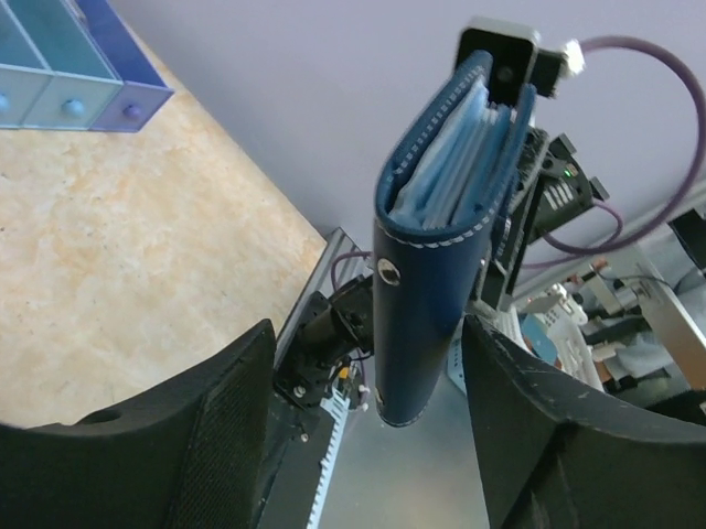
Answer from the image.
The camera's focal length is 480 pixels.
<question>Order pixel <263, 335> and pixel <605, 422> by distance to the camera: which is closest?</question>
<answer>Pixel <605, 422>.</answer>
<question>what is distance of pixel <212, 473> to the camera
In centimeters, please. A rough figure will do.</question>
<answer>8 cm.</answer>
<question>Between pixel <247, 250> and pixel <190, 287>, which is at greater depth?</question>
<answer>Pixel <247, 250>.</answer>
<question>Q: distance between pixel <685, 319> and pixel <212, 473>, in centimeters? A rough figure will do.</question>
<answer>105 cm.</answer>
